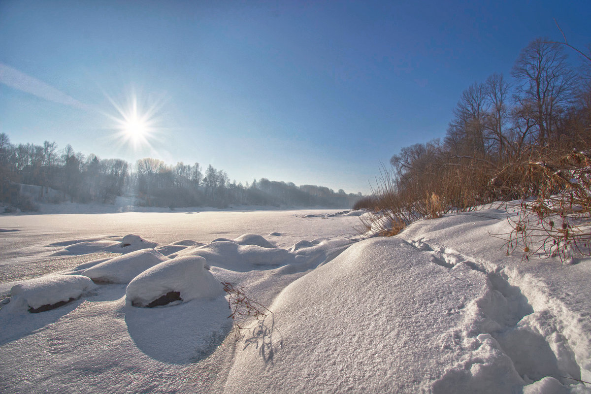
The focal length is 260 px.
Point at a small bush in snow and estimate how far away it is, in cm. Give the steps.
Position in the image: (243, 304)
Opposite edges: (221, 284), (263, 319)
Span in pixels = sqrt((263 - 221)^2 + (319 - 284)^2) = 55 px
Actual span ≈ 48.0 cm
Depth = focal length * actual span / span in pixels = 260 * 48.0 / 55 = 226.9 cm
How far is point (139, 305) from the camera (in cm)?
225.4
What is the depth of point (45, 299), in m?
2.18
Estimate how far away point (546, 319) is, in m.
1.35
